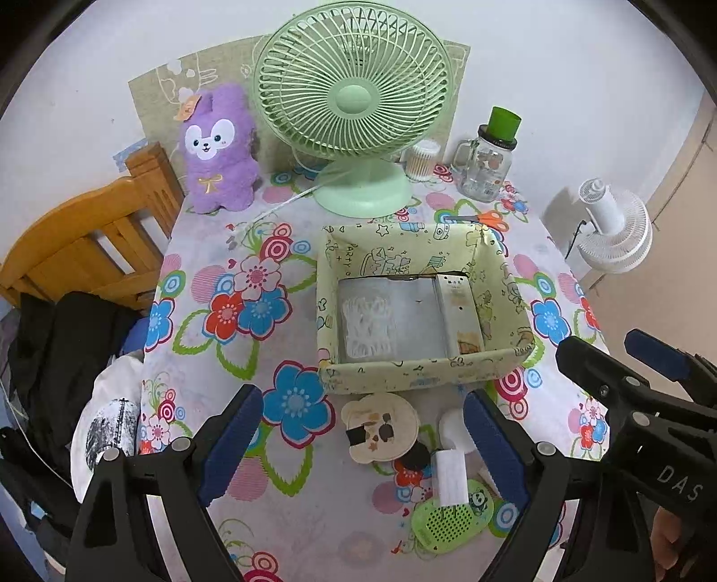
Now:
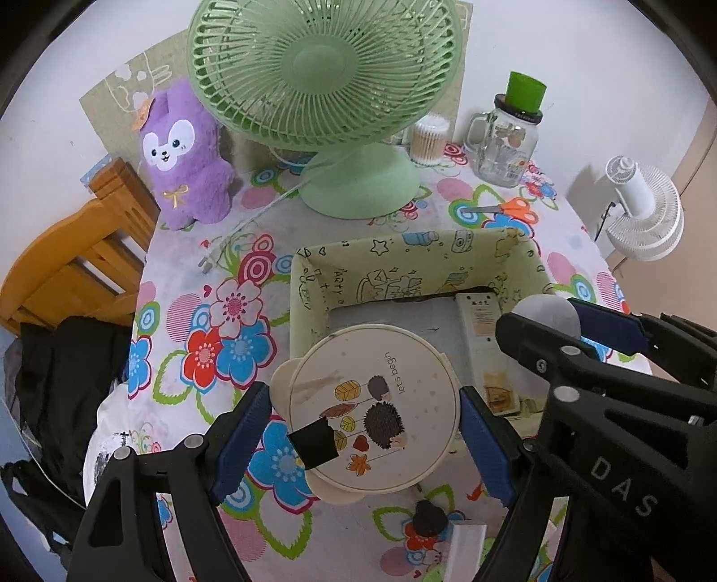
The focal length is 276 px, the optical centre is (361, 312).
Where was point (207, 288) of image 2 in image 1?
[232, 261]
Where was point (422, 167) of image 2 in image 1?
[415, 182]
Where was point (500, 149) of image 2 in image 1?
[481, 170]
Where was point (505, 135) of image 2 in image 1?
[486, 159]
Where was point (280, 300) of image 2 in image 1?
[296, 273]
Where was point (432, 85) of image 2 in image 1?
[430, 118]
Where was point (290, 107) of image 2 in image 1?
[323, 123]
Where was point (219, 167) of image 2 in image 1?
[250, 164]
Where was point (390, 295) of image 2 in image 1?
[386, 270]
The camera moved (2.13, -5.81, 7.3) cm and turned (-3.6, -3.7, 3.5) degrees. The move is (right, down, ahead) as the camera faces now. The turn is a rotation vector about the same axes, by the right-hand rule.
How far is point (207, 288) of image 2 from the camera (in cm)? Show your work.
Match in image 1: (232, 261)
Lens distortion: too large to triangulate
Depth by eye ≈ 30.9 cm
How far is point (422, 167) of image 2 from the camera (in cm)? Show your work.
Match in image 1: (415, 182)
Lens distortion: too large to triangulate
Depth by eye ≈ 38.9 cm
